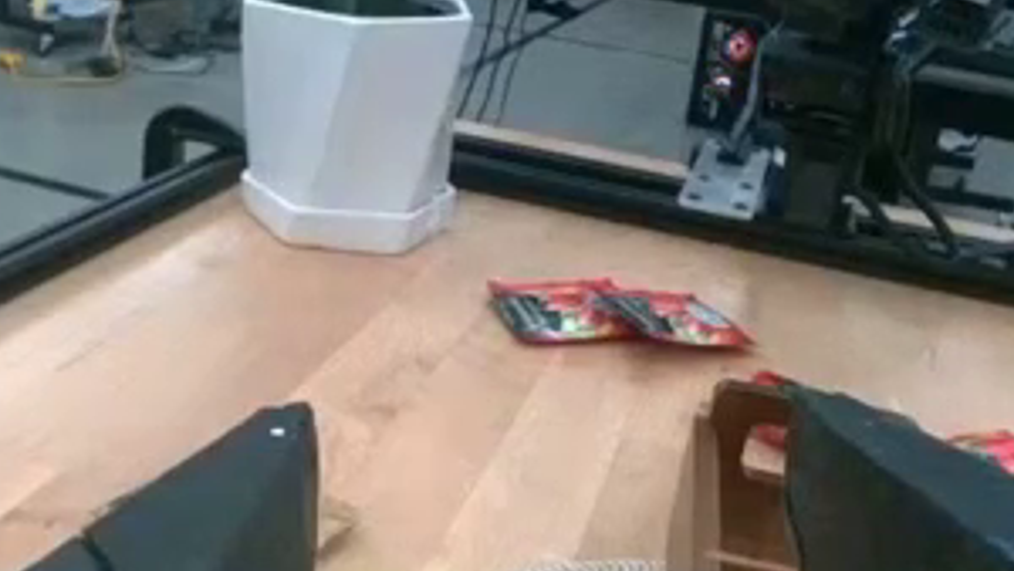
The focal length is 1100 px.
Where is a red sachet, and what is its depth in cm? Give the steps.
Pixel: (556, 312)
Edge pixels: (498, 312), (613, 312)
Span in the image = 613 - 498 = 115 px
True span ≈ 6.3 cm
Depth = focal length · true span / span in the image = 1100 · 6.3 / 115 = 60.3 cm
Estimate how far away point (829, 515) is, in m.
0.095
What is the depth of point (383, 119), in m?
0.611
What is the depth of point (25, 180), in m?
3.009
